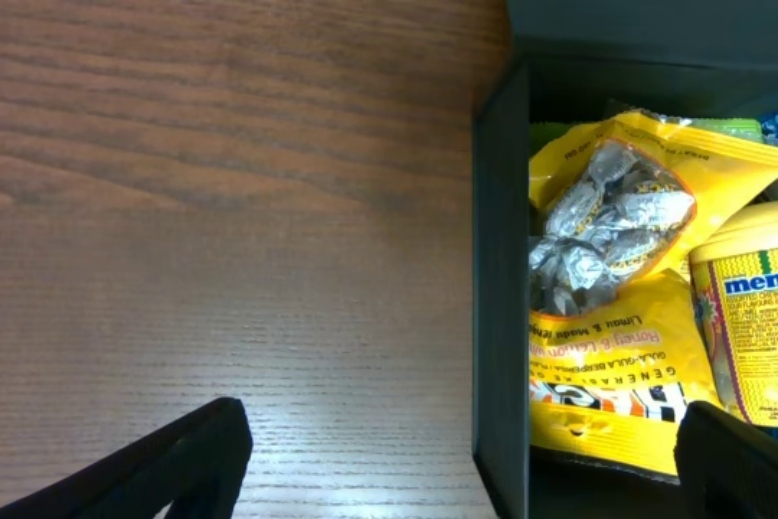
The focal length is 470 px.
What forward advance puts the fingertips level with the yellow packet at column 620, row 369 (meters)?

0.073 meters

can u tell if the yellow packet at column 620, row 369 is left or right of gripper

right

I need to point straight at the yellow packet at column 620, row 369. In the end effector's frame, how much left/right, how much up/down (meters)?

right 0.063 meters / down 0.045 meters

